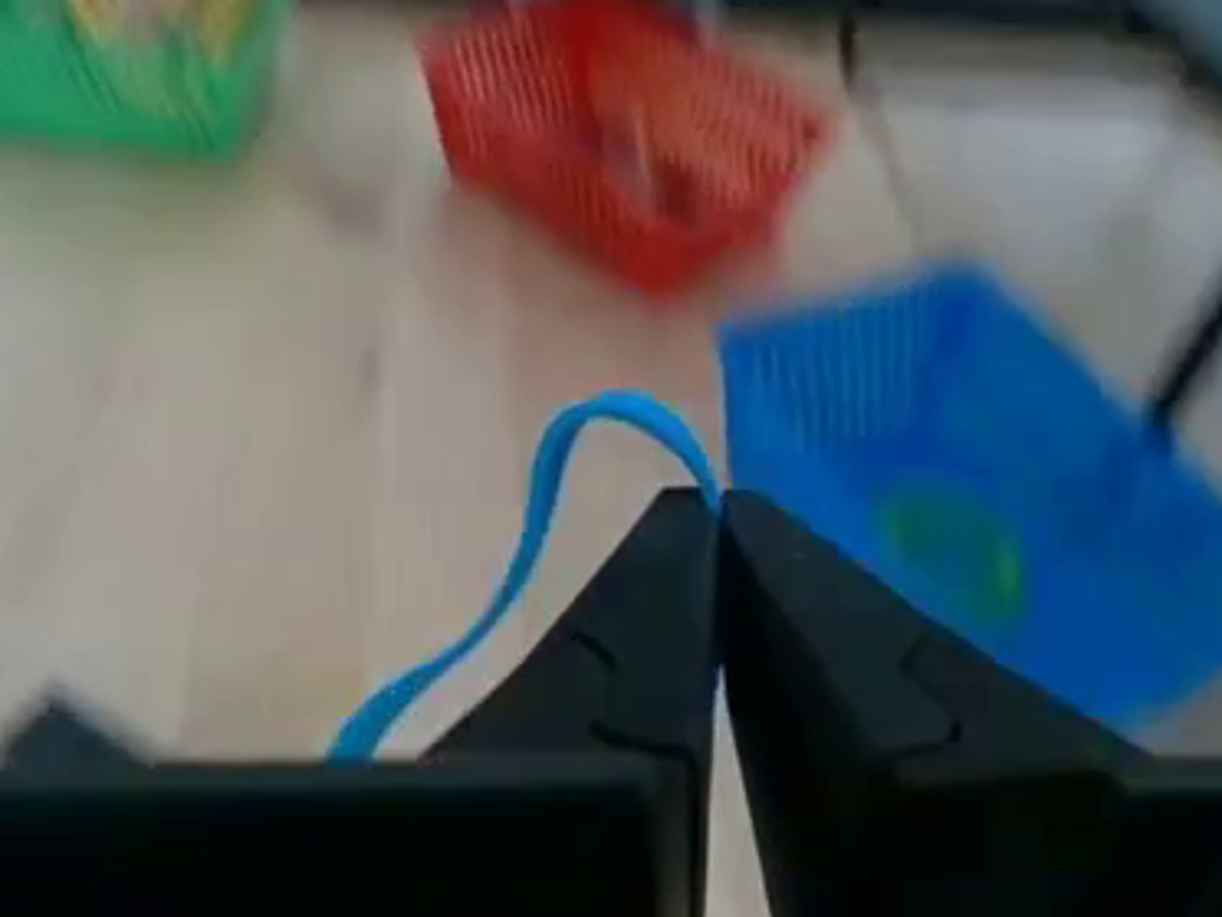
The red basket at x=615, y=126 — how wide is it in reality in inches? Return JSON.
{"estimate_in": 6.4}
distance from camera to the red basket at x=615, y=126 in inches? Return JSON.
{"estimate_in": 20.3}
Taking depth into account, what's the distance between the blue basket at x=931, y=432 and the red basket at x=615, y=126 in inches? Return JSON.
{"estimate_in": 8.6}
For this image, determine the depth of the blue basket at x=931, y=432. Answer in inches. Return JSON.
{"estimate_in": 15.6}
